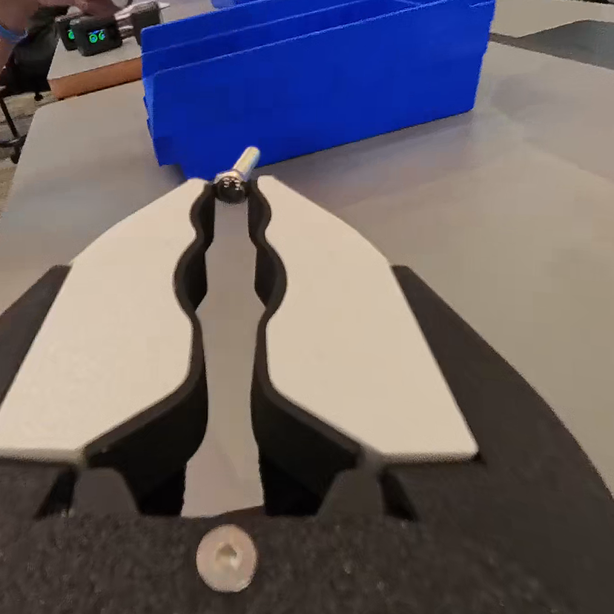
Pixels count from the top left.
I'm trying to tell which is farther from the camera, the point at column 511, row 174 or the point at column 207, row 235.

the point at column 511, row 174

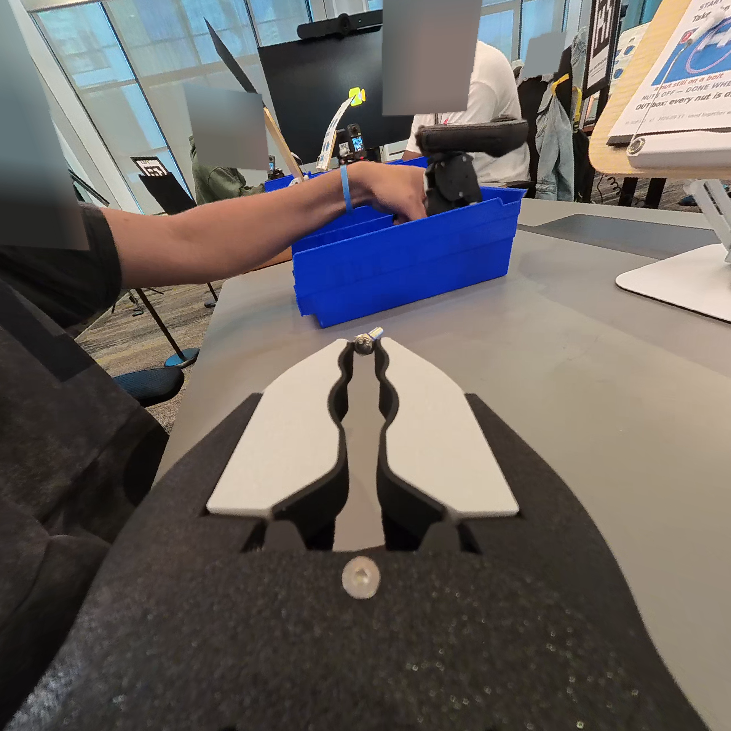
I'm trying to tell which is farther from the camera, the point at column 624, row 412 or the point at column 221, row 16.

the point at column 221, row 16

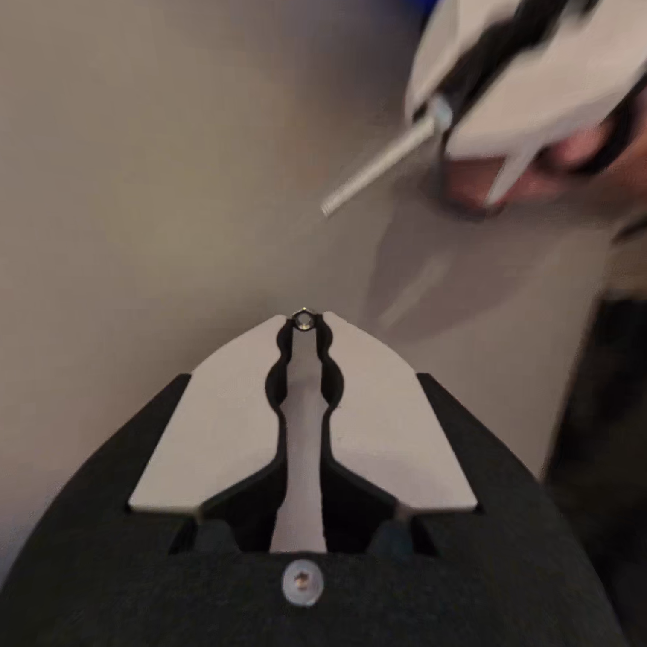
I'm trying to tell which is farther from the camera, the point at column 528, row 112 or the point at column 641, row 622.

the point at column 641, row 622

